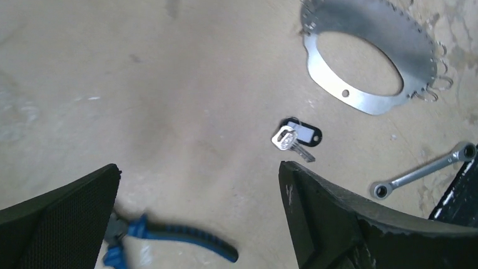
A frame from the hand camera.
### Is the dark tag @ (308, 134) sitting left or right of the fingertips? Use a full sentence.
Compared with the jaws, the dark tag @ (308, 134) is off to the right.

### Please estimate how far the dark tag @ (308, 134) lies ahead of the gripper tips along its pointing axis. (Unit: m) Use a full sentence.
Projected onto the approach axis, the distance from the fingertips to the dark tag @ (308, 134) comes to 0.097 meters.

